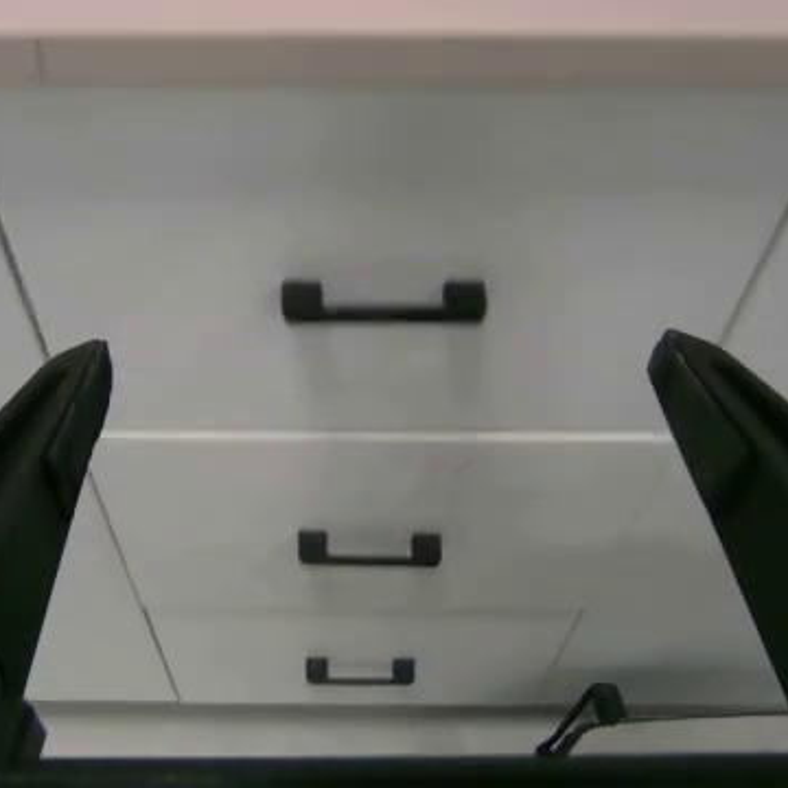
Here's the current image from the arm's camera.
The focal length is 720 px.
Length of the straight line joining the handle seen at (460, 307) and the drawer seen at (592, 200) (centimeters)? 7.4
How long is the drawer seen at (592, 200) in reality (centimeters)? 35.2
